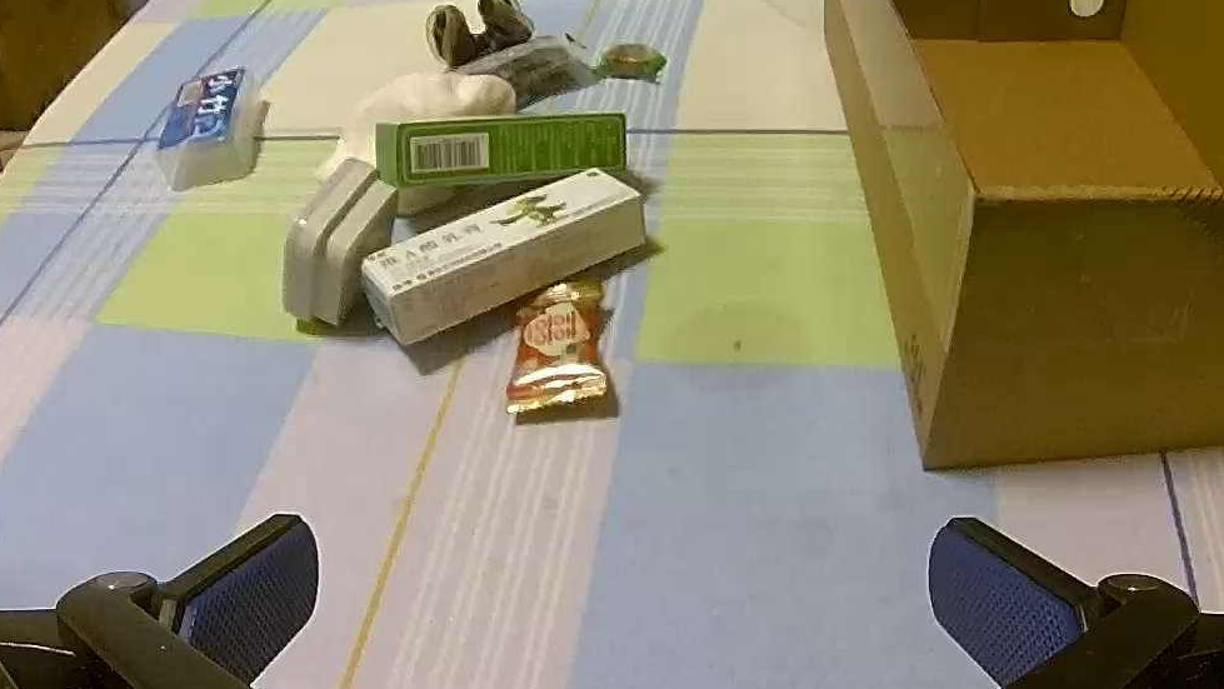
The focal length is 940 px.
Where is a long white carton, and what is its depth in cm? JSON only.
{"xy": [428, 284], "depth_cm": 38.5}
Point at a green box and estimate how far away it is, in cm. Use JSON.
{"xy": [546, 143], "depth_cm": 44.3}
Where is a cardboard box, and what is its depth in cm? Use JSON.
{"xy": [1158, 216], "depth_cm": 25.1}
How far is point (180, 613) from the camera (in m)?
0.086
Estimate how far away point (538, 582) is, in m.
0.323
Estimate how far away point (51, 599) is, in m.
0.324
